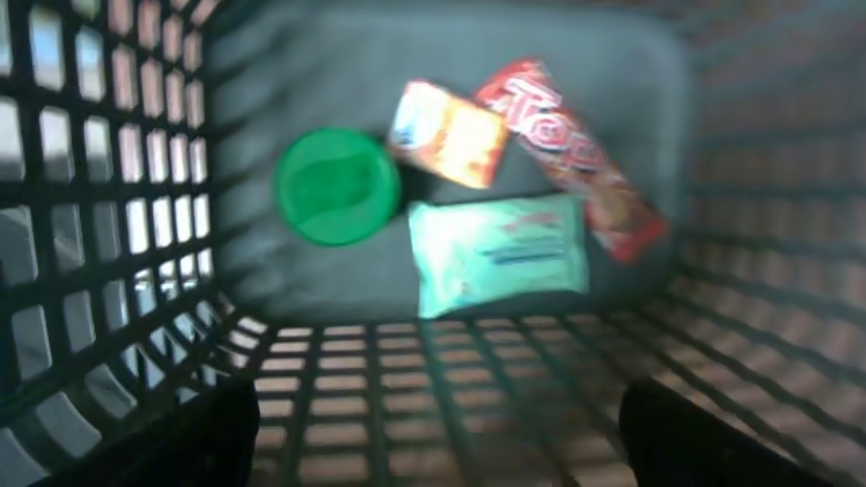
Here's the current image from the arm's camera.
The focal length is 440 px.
Along the horizontal axis of the image, is the teal wipes pack left or right of the green round lid?
Answer:
right
Up or down in the image: which way must the red snack packet located at (575, 156) move to reach the teal wipes pack?
Answer:
down
Given that the red snack packet located at (575, 156) won't move, must the green round lid go left or right to reach it?
Answer:
right
Is the orange packet located at (449, 131) too wide to be grasped by fingers that can open only to 4 centimeters? Write 1 for yes and 0 for no.
Answer:
1
